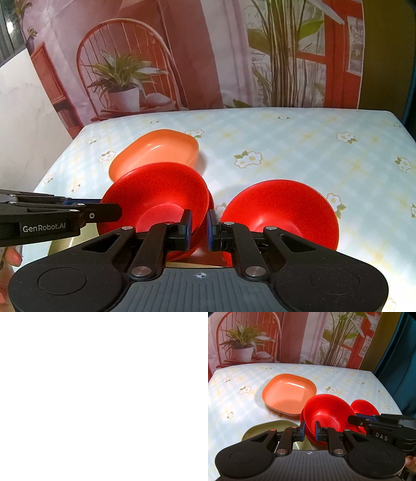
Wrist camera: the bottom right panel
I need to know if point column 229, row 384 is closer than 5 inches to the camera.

no

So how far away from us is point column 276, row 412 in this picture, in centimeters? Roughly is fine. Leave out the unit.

25

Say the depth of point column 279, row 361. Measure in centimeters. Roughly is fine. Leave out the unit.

51

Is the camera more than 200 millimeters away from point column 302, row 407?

yes

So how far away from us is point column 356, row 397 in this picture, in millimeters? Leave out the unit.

359

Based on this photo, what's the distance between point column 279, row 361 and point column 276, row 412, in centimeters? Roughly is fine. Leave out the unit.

37

